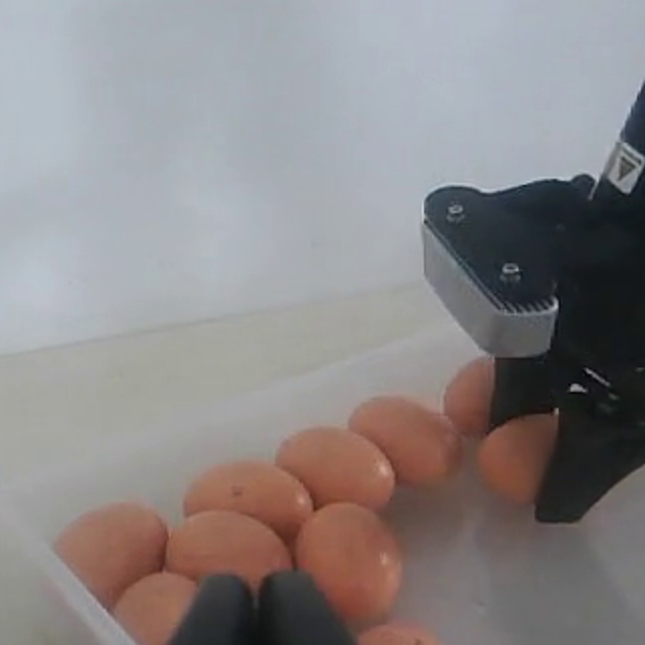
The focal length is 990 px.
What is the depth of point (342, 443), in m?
0.400
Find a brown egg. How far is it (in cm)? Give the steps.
Location: (338, 465)
Edge pixels: (277, 465), (392, 469)
Size in pixels = √((392 - 277)² + (469 - 465)²) = 115 px
Physical size ≈ 4.6 cm
Depth = focal length × physical size / size in pixels = 990 × 4.6 / 115 = 39.6 cm
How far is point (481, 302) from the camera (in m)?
0.313
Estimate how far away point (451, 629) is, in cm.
36.7
